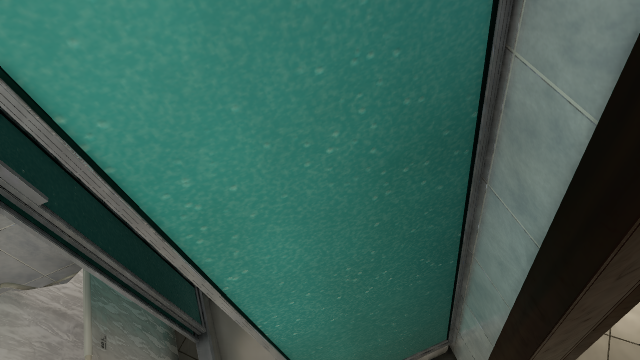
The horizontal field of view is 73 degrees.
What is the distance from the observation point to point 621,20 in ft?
1.11

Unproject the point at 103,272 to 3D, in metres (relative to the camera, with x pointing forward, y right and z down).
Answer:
(1.121, -0.565, 0.241)

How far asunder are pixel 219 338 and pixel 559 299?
53.73 inches

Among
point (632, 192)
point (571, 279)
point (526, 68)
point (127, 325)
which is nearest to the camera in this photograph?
point (632, 192)

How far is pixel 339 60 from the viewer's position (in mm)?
430

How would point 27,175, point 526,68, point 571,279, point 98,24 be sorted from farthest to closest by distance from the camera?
1. point 27,175
2. point 571,279
3. point 526,68
4. point 98,24

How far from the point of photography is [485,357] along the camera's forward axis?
1126 mm

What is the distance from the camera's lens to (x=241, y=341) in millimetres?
1637

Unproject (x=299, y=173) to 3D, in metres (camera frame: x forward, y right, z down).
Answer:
(0.535, -0.026, -0.008)

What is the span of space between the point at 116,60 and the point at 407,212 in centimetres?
49.2

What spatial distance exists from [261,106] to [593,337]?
875 millimetres

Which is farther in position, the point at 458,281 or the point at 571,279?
the point at 458,281

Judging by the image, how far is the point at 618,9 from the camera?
33.6cm

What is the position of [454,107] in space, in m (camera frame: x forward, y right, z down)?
(0.548, 0.172, -0.093)

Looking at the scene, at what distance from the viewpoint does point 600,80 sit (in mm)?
382

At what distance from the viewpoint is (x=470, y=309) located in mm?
1077

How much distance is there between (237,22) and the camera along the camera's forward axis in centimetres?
36.3

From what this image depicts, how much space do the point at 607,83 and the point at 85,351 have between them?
118.2 centimetres

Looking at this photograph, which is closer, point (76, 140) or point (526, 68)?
point (76, 140)

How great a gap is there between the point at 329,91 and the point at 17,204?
0.78m

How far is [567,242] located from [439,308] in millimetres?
677

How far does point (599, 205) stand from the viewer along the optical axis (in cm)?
43.2

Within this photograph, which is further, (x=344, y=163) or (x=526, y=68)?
(x=344, y=163)
